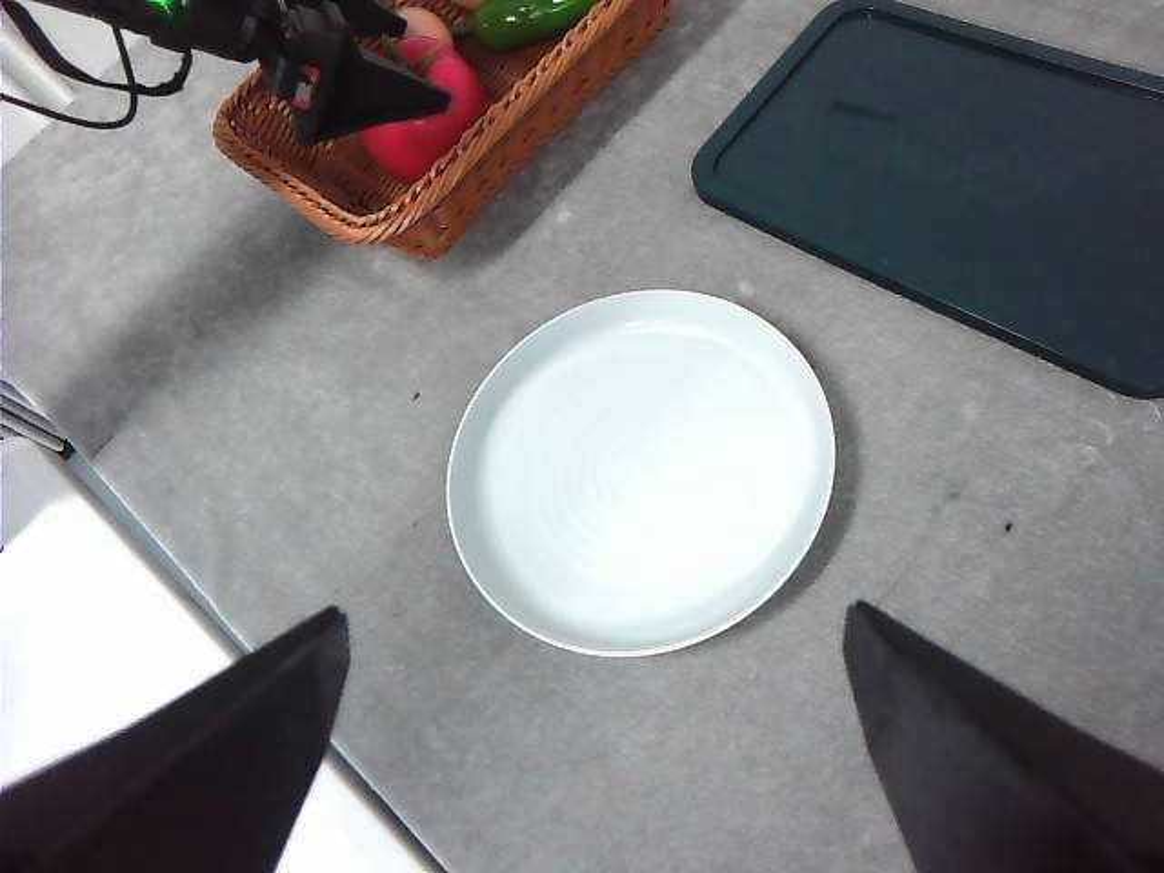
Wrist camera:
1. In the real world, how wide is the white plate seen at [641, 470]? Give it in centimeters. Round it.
around 19 centimeters
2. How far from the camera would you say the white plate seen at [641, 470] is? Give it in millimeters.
around 395 millimeters
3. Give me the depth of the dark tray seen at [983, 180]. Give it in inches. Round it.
around 16 inches
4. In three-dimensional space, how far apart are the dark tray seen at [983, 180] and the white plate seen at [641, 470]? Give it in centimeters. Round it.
around 22 centimeters
